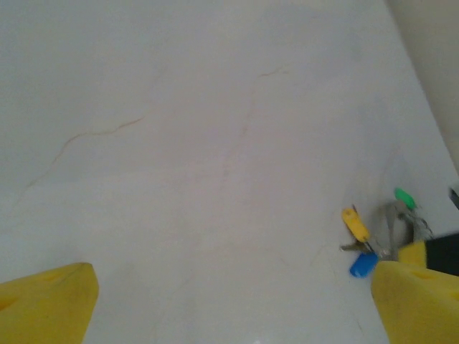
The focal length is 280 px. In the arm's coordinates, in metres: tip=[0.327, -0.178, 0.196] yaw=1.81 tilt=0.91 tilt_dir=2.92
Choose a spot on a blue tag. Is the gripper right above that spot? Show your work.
Blue tag: at (363, 263)
Where the gripper would land: (130, 273)
Offset right in the picture ≈ 0.295 m
Offset up in the picture ≈ 0.008 m
Picture right, in the arm's axes = (cos(yaw), sin(yaw)) = (cos(1.81), sin(1.81)) = (-0.237, 0.972)
Picture up, in the arm's axes = (-sin(yaw), cos(yaw)) = (-0.972, -0.237)
Move = offset right × picture right + offset up × picture up = 0.295 × (-0.237, 0.972) + 0.008 × (-0.972, -0.237) = (-0.078, 0.285) m
Target = tip + move = (0.327, -0.178) + (-0.078, 0.285) = (0.249, 0.107) m
Length of the move = √((-0.078)² + 0.285²) = 0.295 m
Lined up (within 0.02 m)? 0.295 ≥ 0.02, so no
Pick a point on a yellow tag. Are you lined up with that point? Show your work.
Yellow tag: at (355, 223)
Where the gripper would land: (130, 273)
Offset right in the picture ≈ 0.284 m
Offset up in the picture ≈ 0.059 m
Picture right, in the arm's axes = (cos(yaw), sin(yaw)) = (cos(1.81), sin(1.81)) = (-0.237, 0.972)
Picture up, in the arm's axes = (-sin(yaw), cos(yaw)) = (-0.972, -0.237)
Move = offset right × picture right + offset up × picture up = 0.284 × (-0.237, 0.972) + 0.059 × (-0.972, -0.237) = (-0.125, 0.262) m
Target = tip + move = (0.327, -0.178) + (-0.125, 0.262) = (0.202, 0.084) m
Length of the move = √((-0.125)² + 0.262²) = 0.290 m
Lined up (within 0.02 m)? 0.290 ≥ 0.02, so no
